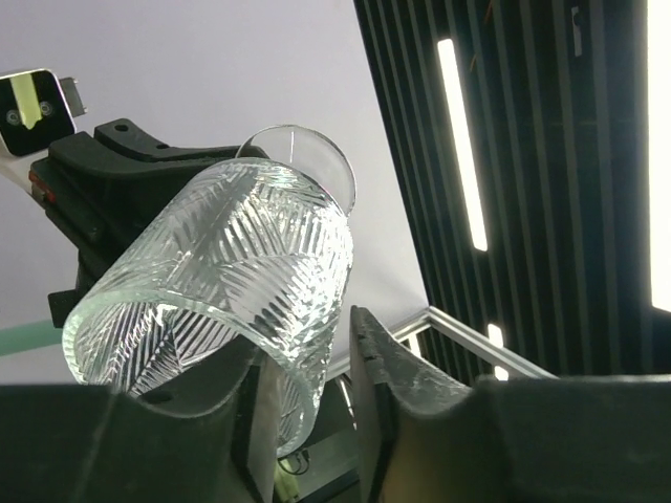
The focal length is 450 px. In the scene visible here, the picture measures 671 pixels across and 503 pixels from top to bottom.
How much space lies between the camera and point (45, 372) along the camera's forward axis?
0.771 meters

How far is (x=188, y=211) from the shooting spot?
148 millimetres

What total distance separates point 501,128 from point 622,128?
579 millimetres

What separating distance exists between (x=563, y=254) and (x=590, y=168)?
465 mm

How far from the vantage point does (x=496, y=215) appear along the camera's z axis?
8.347 feet

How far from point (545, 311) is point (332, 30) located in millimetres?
2148

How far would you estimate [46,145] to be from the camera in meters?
0.258

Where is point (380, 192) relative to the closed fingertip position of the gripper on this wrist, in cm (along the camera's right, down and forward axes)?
(10.0, -14.2, 80.1)

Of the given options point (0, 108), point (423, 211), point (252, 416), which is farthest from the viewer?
point (423, 211)

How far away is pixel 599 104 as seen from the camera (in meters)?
1.780

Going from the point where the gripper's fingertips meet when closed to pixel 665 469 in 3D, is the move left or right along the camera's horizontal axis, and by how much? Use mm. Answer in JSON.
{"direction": "right", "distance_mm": 29}

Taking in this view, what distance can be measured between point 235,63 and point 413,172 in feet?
7.453

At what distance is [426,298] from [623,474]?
3.408ft

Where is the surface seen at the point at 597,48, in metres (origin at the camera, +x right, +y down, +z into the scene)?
(0.983, -0.762, 1.715)

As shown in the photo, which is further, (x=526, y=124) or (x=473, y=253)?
(x=473, y=253)

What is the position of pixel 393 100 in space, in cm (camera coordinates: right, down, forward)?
(36.7, -95.7, 287.4)

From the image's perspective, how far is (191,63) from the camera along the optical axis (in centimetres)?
75.3

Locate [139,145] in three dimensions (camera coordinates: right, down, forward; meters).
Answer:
(-0.105, -0.057, 0.240)

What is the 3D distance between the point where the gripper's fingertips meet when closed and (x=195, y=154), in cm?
10.6

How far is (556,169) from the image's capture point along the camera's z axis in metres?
2.125

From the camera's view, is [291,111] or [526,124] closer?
[291,111]

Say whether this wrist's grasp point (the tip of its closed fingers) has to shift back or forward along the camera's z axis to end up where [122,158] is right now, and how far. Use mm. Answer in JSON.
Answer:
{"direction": "forward", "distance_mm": 78}

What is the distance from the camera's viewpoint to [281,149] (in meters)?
0.192

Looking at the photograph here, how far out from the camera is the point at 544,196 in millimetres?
2215

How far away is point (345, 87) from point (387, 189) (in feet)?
0.726

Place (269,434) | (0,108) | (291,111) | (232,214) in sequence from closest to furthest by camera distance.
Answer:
1. (269,434)
2. (232,214)
3. (0,108)
4. (291,111)
